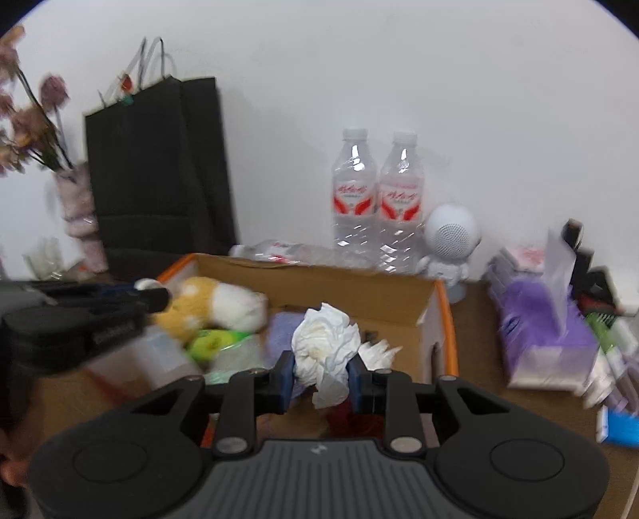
Is the distance from the camera to the spot at pixel (x=405, y=199) greater than the distance to the spot at pixel (x=326, y=183)?
(a) No
(b) Yes
(a) No
What's the depth to the spot at pixel (x=111, y=245)?
(a) 44.8cm
(b) 91.7cm
(c) 21.9cm
(a) 44.8cm
The spot at pixel (x=96, y=238) or the spot at pixel (x=564, y=203), which one's closer?
(a) the spot at pixel (x=564, y=203)
(b) the spot at pixel (x=96, y=238)
(a) the spot at pixel (x=564, y=203)
In three-dimensional space, how far apart are the spot at pixel (x=179, y=200) and the spot at pixel (x=564, y=203)?
(a) 118.4cm
(b) 239.7cm
(c) 58.5cm
(d) 485.2cm
(c) 58.5cm
What is the depth value of the spot at pixel (x=141, y=207)?
(a) 38.9cm
(b) 20.3cm
(c) 10.6cm
(d) 74.4cm
(a) 38.9cm
From the camera's point of view, is the spot at pixel (x=179, y=200) more than 76cm away?
(a) No
(b) Yes
(a) No
Estimate the real-world distance between the spot at pixel (x=111, y=245) and the spot at pixel (x=405, y=199).
(a) 107.0cm
(b) 50.5cm
(b) 50.5cm
